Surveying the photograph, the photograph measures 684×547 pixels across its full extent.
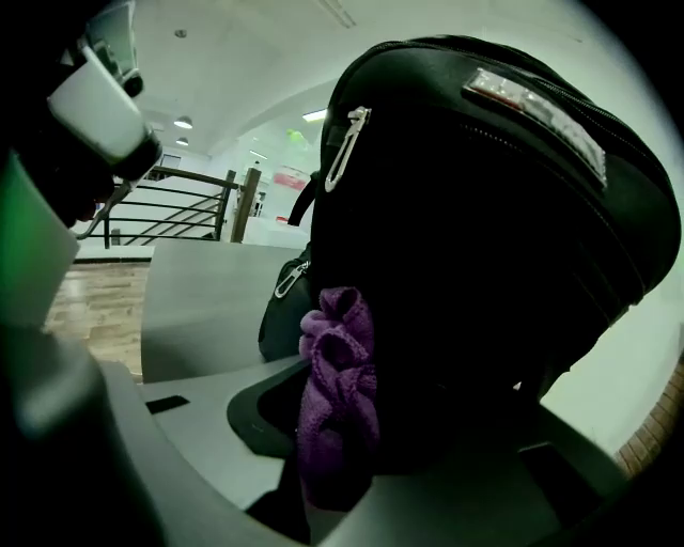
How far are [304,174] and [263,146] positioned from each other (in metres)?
4.33

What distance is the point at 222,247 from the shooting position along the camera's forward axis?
1.743 ft

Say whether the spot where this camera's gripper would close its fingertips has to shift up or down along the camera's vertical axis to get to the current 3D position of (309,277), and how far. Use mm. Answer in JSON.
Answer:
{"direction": "up", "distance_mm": 51}

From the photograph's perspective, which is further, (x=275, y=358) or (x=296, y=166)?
(x=296, y=166)

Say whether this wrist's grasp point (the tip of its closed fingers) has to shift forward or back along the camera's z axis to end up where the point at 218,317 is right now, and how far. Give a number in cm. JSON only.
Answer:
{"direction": "forward", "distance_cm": 14.2}

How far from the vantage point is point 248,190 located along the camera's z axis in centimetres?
177.0

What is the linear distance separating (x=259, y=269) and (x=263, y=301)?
0.605ft

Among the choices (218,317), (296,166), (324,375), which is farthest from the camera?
(296,166)

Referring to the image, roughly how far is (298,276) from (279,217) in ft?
2.58

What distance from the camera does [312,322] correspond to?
102 mm

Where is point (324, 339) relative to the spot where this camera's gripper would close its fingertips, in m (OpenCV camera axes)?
(-0.005, -0.019, -0.023)

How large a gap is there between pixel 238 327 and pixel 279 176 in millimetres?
783

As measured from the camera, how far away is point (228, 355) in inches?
7.70

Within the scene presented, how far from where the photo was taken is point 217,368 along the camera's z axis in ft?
0.56

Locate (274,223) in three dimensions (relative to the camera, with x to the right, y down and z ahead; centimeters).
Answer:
(-38.2, -27.7, 80.0)

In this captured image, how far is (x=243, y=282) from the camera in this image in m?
0.38

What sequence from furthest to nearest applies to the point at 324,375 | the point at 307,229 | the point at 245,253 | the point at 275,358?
the point at 307,229, the point at 245,253, the point at 275,358, the point at 324,375

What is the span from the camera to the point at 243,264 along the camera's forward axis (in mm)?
477

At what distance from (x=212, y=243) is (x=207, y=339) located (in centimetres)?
50.4

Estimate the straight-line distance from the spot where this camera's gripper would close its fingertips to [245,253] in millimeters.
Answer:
607

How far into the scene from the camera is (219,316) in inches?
9.91

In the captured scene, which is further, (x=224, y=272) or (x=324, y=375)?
(x=224, y=272)

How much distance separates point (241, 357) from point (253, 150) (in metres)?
5.05

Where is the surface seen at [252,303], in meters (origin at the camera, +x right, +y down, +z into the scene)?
(-0.206, 0.063, 0.327)

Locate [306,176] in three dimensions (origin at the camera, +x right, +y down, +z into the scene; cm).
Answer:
(-20.6, -51.6, 75.5)

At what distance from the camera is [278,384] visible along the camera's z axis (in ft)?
0.20
